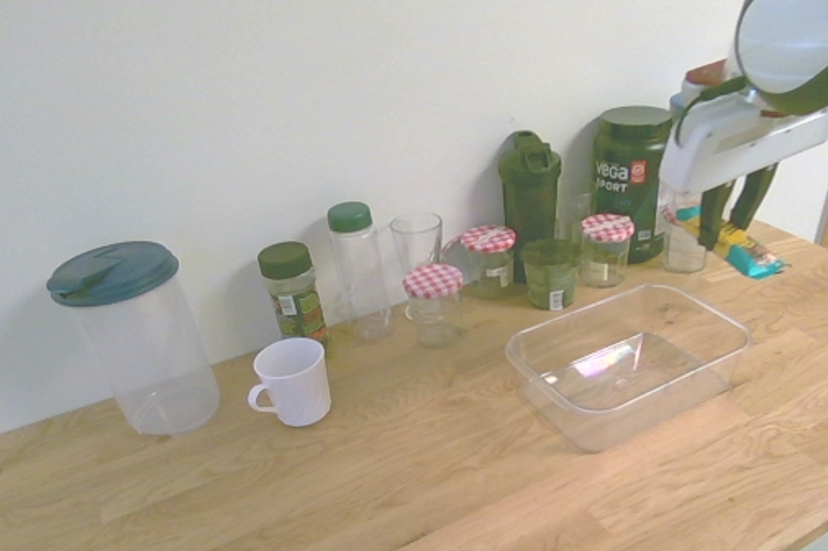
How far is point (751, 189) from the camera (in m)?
0.653
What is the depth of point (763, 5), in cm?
40.2
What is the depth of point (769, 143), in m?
0.597
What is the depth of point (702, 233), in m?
0.685
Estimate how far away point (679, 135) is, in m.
0.552
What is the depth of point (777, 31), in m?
0.397
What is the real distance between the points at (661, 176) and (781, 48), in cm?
19.4
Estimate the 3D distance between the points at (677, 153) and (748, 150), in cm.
7.7
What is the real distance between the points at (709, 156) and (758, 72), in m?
0.147
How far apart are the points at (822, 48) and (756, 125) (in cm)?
19.6
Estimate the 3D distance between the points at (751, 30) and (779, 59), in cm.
2.9
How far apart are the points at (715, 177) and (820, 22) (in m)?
0.217
